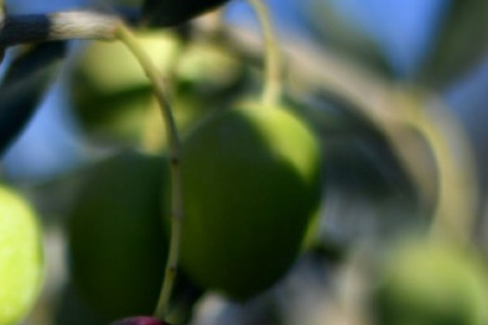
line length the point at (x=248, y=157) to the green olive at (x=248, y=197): 0.2 in
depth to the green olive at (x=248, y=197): 10.2 in
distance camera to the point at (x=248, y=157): 10.3 in
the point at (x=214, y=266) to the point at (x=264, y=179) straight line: 0.5 in
